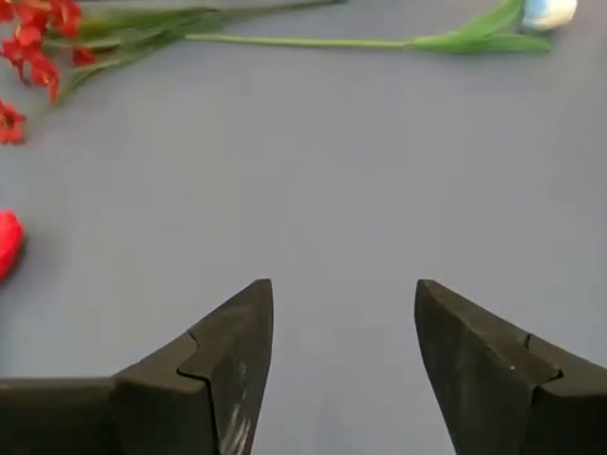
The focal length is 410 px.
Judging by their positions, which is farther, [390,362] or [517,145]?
[517,145]

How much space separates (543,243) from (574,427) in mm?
201

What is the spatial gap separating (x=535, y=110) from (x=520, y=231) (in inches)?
4.29

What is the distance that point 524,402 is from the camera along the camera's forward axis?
0.06 metres

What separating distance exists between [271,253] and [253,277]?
1.8cm

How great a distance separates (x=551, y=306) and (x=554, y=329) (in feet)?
0.04

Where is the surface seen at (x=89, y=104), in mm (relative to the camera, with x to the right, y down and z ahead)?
(-172, -99, 328)

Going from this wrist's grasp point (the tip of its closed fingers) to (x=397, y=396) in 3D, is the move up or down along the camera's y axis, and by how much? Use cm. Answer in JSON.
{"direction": "down", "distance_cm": 5.8}

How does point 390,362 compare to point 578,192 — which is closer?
point 390,362

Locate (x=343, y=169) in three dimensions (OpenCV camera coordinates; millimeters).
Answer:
(26, -37, 267)

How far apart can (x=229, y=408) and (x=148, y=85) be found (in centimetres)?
32.7

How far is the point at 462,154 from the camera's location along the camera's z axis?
0.27 meters

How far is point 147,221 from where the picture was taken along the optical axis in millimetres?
255

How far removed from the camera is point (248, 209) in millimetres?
254

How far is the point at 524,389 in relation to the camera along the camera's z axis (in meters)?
0.06

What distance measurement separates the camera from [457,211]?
0.24m

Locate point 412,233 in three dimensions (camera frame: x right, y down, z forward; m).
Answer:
(0.063, 0.003, 0.235)

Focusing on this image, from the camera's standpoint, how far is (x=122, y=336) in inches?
8.39

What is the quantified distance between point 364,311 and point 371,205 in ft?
0.23

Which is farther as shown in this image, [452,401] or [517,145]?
[517,145]

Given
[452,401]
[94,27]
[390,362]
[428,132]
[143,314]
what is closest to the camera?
[452,401]

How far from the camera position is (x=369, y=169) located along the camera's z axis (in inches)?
10.43

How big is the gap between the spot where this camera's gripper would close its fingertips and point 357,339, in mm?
102

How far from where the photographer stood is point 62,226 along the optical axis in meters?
0.26

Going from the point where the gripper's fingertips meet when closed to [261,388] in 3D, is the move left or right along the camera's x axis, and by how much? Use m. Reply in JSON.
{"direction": "left", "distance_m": 0.021}

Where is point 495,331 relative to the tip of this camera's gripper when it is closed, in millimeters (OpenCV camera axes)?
(24, 0, -34)

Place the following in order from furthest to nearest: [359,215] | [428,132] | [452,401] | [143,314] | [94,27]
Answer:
[94,27] > [428,132] > [359,215] > [143,314] > [452,401]
